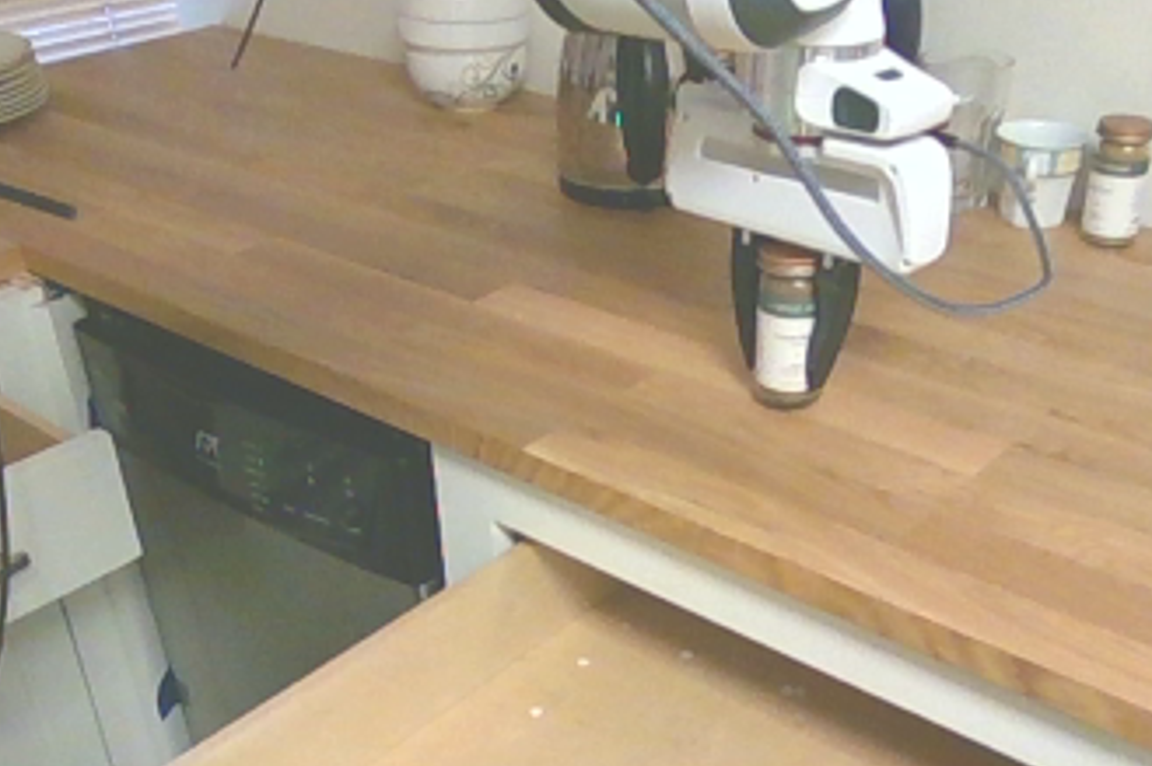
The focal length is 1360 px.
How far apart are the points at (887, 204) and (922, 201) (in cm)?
2.2
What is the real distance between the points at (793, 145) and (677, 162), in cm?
10.7
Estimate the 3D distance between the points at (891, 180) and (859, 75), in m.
0.062
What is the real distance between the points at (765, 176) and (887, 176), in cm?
9.3
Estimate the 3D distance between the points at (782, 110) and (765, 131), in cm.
3.1
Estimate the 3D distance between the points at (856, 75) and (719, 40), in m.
0.102
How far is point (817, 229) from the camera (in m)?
0.831
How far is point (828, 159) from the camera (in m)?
0.808
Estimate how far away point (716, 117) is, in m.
0.856
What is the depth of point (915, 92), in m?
0.770
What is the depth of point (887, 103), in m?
0.756
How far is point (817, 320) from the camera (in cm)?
86.6
